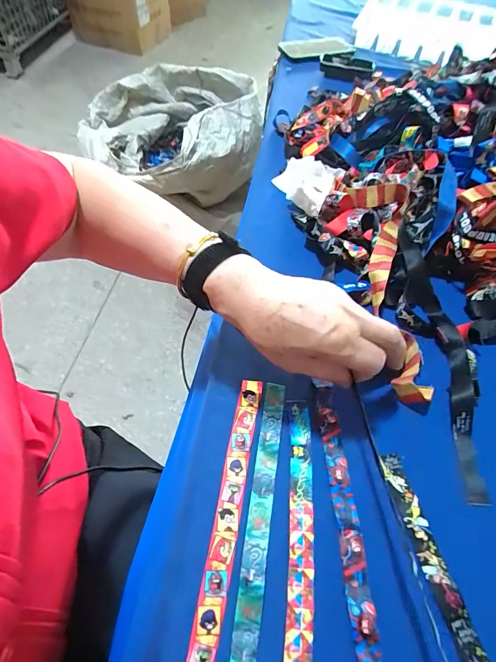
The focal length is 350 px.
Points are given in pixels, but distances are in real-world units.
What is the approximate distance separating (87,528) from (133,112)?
1686 millimetres

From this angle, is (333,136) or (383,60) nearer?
(333,136)

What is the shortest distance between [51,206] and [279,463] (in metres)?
0.29

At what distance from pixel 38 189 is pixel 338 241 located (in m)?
0.32

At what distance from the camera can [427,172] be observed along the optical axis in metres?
0.44

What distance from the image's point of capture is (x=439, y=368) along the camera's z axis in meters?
0.38

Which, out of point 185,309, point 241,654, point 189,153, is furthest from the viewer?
point 185,309

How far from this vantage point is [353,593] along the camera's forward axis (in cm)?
27.2

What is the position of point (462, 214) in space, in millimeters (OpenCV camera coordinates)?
(263, -142, 433)

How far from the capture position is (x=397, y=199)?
46.3 centimetres

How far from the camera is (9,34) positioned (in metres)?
1.96

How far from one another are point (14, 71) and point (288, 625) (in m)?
2.89

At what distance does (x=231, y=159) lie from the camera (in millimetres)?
1183

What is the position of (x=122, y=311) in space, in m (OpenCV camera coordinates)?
(-0.451, -0.069, 1.278)

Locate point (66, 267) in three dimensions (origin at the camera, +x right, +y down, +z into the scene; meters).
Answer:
(-0.669, -0.235, 1.308)

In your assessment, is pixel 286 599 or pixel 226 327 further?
pixel 226 327

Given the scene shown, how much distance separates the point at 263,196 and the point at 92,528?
1.573ft

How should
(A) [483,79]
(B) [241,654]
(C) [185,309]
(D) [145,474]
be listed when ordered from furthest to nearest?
(C) [185,309], (A) [483,79], (D) [145,474], (B) [241,654]

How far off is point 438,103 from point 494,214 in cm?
23.1

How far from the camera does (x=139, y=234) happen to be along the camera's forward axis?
316mm

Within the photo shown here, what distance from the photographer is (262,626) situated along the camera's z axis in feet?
0.85

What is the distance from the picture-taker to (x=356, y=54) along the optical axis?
81.3cm
